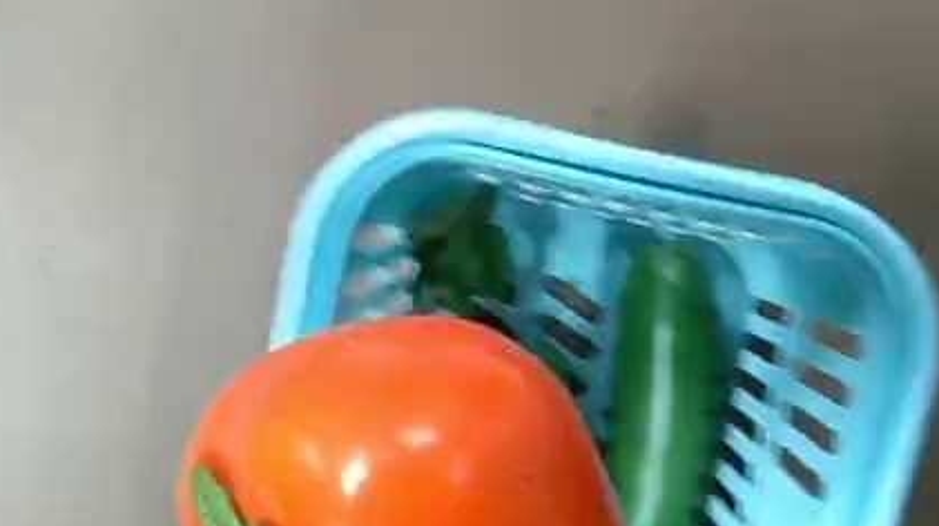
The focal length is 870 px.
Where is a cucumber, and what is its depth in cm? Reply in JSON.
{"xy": [670, 335], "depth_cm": 37.7}
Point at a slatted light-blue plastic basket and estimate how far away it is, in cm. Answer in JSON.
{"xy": [828, 304], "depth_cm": 31.2}
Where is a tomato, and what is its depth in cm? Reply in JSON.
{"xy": [411, 458], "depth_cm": 12.6}
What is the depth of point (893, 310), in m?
0.267
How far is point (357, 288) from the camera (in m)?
0.305
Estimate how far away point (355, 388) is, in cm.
13.5
